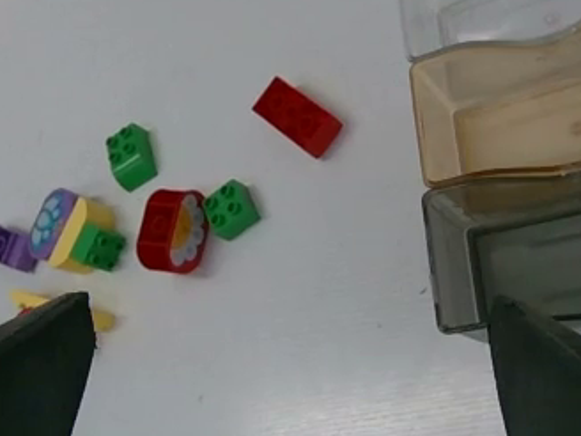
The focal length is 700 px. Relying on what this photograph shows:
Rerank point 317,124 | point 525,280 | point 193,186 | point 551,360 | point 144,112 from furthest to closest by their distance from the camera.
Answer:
point 144,112, point 193,186, point 317,124, point 525,280, point 551,360

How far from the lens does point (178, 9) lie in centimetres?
62.3

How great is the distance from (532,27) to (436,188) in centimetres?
14.7

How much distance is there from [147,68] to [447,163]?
0.316 meters

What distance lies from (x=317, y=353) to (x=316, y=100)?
0.611 ft

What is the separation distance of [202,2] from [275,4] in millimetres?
80

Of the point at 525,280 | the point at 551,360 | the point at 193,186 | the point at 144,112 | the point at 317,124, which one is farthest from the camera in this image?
the point at 144,112

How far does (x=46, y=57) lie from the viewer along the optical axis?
0.704 m

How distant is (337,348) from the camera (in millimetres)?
453

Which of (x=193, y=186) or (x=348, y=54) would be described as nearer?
(x=348, y=54)

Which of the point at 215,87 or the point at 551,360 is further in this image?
the point at 215,87

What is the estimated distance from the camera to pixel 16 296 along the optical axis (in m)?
0.584

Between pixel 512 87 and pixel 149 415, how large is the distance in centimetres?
34.4

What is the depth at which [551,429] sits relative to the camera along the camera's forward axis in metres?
0.108

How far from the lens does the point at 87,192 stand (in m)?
0.617

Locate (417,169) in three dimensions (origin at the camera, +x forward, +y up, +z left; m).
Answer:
(0.459, 0.032, -0.084)

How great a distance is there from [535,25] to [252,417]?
1.047 feet

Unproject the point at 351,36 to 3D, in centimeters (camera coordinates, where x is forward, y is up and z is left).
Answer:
(51.7, 13.5, -4.6)

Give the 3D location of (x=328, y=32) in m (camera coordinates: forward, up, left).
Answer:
(0.529, 0.141, -0.029)

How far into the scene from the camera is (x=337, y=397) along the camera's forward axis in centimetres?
44.4

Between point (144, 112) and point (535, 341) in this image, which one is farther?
point (144, 112)

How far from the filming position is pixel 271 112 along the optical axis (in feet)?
1.669

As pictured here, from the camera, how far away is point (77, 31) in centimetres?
68.9
